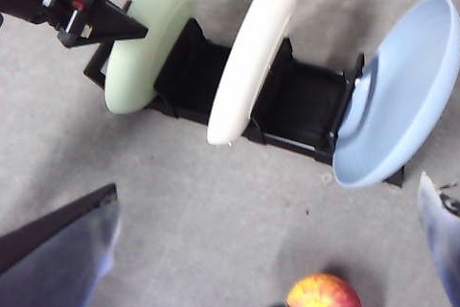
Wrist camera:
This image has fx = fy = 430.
1. Operator here: in the gripper camera, should I jog up or down to aim at the apple at x=326, y=306?
Down
2. Approach-axis distance from fingertips to the apple at x=326, y=306, please. [cm] Round it.
17 cm
3. how much do we shift the wrist sideways to center the fingers on the apple at x=326, y=306
[cm] Round it.
Right 5 cm
